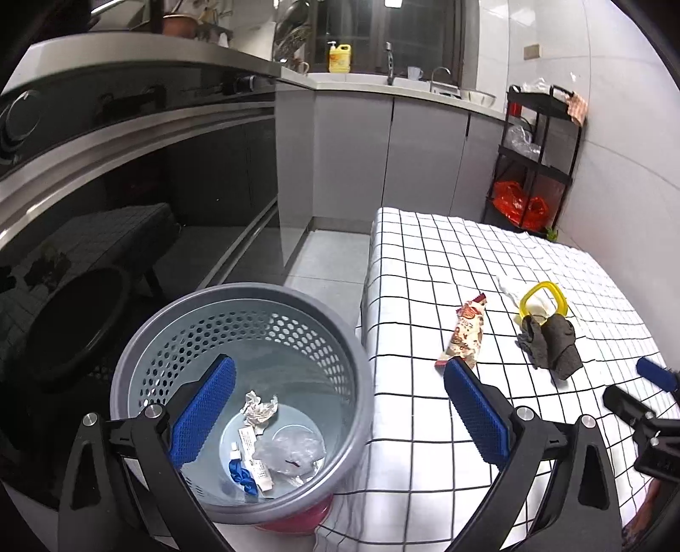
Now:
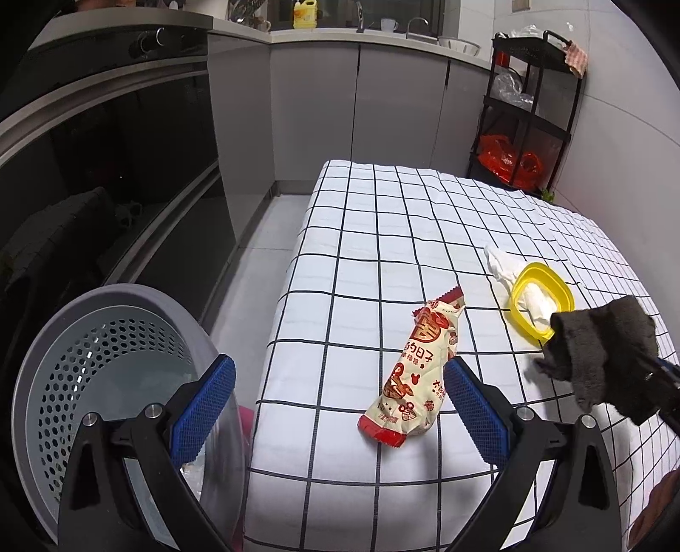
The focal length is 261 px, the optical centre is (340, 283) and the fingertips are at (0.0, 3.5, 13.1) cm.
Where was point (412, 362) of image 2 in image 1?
[462, 327]
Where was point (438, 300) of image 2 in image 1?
[472, 301]
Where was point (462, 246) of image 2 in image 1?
[482, 274]
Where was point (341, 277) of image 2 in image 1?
[411, 290]
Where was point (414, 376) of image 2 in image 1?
[464, 335]
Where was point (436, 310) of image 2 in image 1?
[471, 306]
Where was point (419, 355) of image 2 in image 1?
[466, 325]
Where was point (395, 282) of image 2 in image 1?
[443, 294]
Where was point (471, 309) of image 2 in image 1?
[490, 311]
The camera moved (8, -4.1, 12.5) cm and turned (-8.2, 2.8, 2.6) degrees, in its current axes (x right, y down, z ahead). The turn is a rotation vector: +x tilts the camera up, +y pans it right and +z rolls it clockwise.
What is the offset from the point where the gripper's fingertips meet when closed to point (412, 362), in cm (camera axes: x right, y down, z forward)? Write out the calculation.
Same point in image 1: (462, 327)
Lens distortion: small
Without the rotation = (462, 327) rotated by (8.2, -2.8, -2.6) degrees = (446, 284)
Parallax in y = 284 − 362 = -78 px
Pixels from centre = 284 − 283 = 1 px
Depth = (focal length × move down − pixels from centre × move ahead) ÷ parallax = (261 × (-4.1) − 1 × 12.5) ÷ (-78) = (-1070.1 − 12.5) ÷ (-78) = -1082.6 ÷ (-78) = 13.9 cm
Right of the camera ≈ 4.0 cm
Down from the camera ≈ 4.4 cm
Offset = (right, down, depth) − fingertips = (4.0, 4.4, 13.9) − (0.0, 3.5, 13.1) = (4.0, 0.9, 0.8) cm
If I closed now, would that point be between the fingertips? maybe
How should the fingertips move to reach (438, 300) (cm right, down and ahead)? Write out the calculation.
Same point in image 1: (472, 301)
Lens distortion: small
Without the rotation = (472, 301) rotated by (8.2, -2.8, -2.6) degrees = (456, 258)
Parallax in y = 258 − 300 = -42 px
Pixels from centre = 258 − 283 = -25 px
Depth = (focal length × move down − pixels from centre × move ahead) ÷ parallax = (261 × (-4.1) − (-25) × 12.5) ÷ (-42) = (-1070.1 − (-312.5)) ÷ (-42) = -757.6 ÷ (-42) = 18.0 cm
Right of the camera ≈ 7.1 cm
Down from the camera ≈ 1.2 cm
Offset = (right, down, depth) − fingertips = (7.1, 1.2, 18.0) − (0.0, 3.5, 13.1) = (7.1, -2.3, 4.9) cm
If I closed now, would that point be between the fingertips? no
